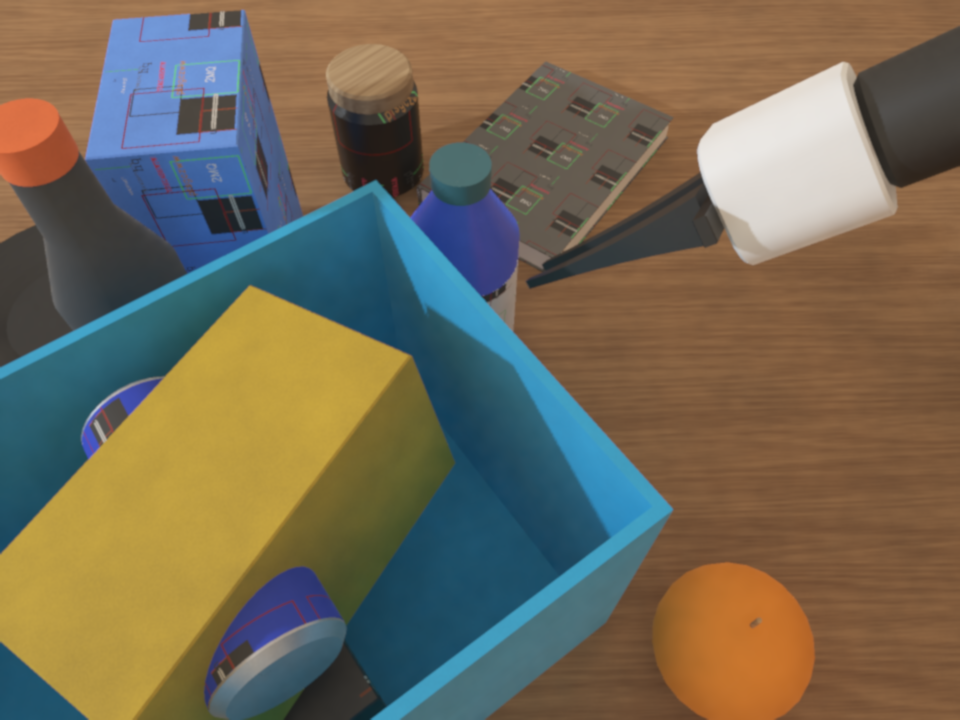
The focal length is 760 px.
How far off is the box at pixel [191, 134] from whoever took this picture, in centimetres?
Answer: 36.3 centimeters.
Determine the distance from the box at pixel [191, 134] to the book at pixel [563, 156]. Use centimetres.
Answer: 29.6 centimeters.
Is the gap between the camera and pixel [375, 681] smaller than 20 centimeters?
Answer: No.
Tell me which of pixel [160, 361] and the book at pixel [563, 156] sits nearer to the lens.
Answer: Pixel [160, 361].
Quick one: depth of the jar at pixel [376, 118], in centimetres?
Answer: 51.3 centimeters.
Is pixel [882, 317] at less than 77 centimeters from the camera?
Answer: Yes.
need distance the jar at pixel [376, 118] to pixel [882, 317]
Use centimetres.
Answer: 37.1 centimeters.
